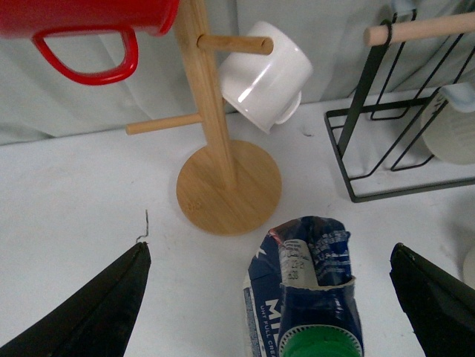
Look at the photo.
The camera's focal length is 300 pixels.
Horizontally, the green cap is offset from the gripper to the right.
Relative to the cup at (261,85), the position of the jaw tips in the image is lower.
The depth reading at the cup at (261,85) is 9.1 inches.
